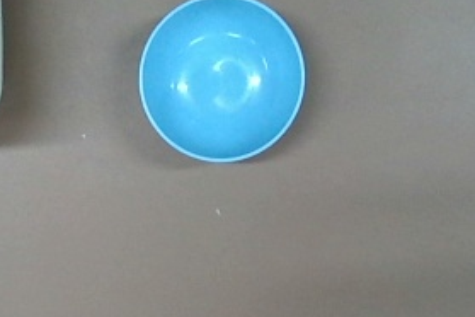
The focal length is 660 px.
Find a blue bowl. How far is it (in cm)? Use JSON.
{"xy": [220, 67], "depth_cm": 57.1}
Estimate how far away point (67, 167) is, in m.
0.606
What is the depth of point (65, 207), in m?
0.611
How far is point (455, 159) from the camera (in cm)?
59.0
